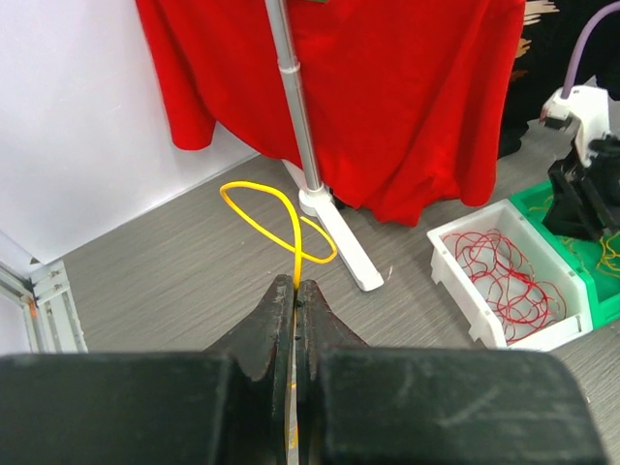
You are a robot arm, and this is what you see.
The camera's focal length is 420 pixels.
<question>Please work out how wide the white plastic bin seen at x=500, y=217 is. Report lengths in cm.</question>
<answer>around 13.0cm</answer>
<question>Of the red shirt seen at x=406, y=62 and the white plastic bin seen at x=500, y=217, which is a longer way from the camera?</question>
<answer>the white plastic bin</answer>
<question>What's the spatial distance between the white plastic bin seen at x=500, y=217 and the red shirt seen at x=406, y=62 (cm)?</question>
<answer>around 26.7cm</answer>
